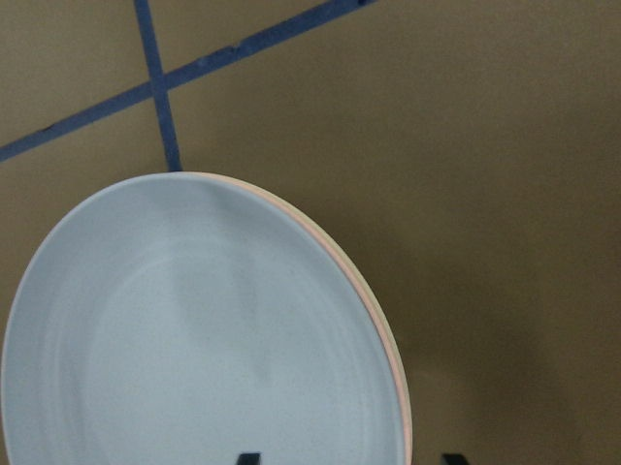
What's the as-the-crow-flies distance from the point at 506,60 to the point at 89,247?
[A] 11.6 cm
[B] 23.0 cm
B
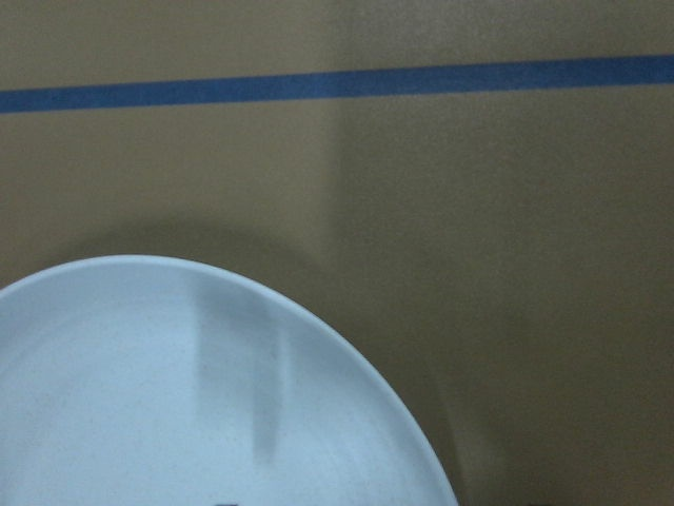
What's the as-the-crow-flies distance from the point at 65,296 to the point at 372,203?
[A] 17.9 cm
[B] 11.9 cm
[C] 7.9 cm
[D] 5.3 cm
B
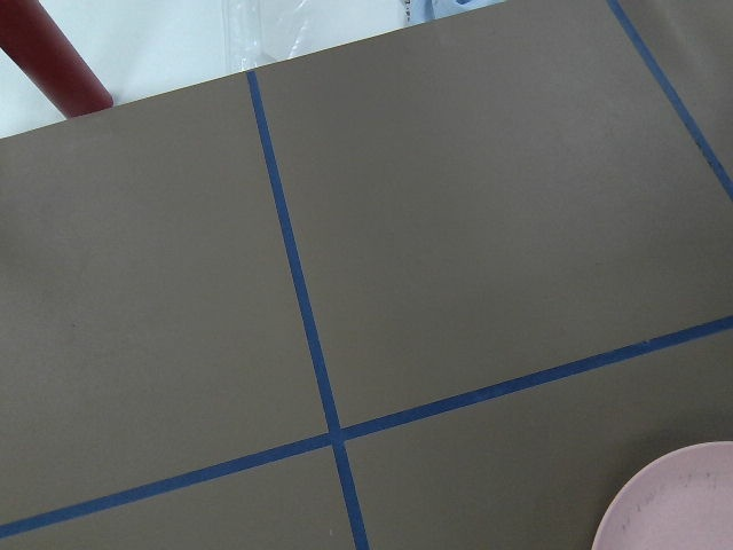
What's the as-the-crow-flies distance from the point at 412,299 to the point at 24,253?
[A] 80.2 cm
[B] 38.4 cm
B
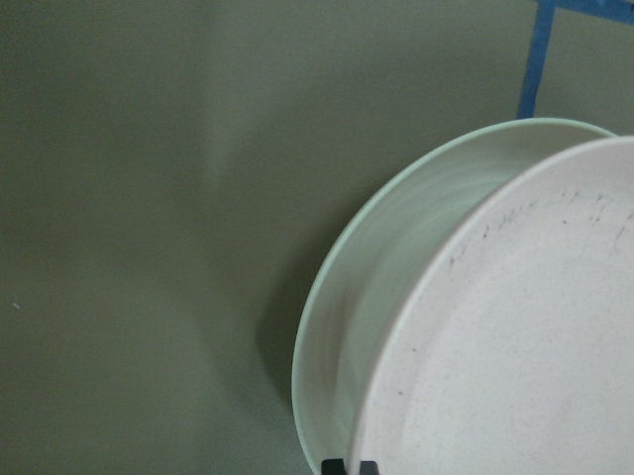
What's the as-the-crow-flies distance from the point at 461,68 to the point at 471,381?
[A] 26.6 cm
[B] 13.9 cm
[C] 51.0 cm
B
